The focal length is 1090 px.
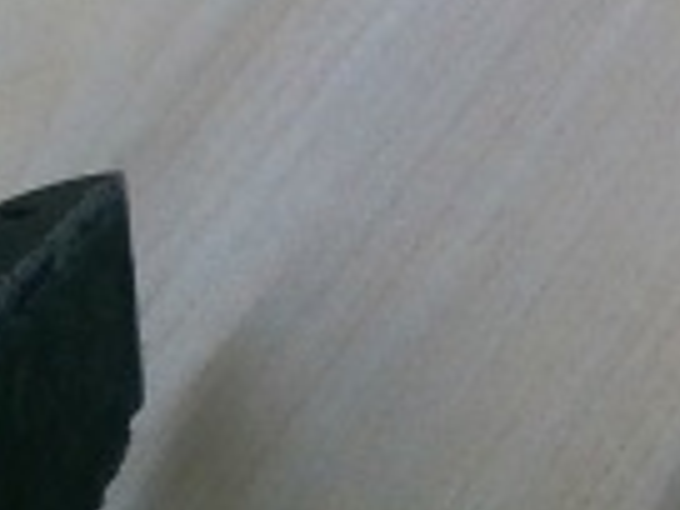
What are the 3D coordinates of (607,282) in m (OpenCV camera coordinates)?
(0.029, 0.003, 0.115)

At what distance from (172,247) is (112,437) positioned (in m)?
0.033

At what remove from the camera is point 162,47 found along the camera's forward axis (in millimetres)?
130

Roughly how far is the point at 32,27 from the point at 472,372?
67 millimetres

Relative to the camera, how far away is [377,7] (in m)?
0.129

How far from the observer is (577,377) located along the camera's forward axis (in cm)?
11.2

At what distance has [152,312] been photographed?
11.9 centimetres

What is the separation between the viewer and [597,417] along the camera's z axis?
4.35 inches

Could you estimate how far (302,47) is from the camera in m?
0.128

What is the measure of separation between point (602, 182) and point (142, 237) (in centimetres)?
5.1

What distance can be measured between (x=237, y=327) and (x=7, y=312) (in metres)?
0.044

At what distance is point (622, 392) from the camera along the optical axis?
0.364 ft

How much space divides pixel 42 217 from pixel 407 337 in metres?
0.044

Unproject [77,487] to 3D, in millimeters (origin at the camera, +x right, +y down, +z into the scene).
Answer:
(-19, 17, 85)

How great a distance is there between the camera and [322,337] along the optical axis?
11.6cm

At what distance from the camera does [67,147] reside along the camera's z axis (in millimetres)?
127

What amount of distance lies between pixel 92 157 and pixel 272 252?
0.079 feet

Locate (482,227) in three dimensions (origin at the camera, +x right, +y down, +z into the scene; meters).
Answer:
(0.016, -0.003, 0.118)
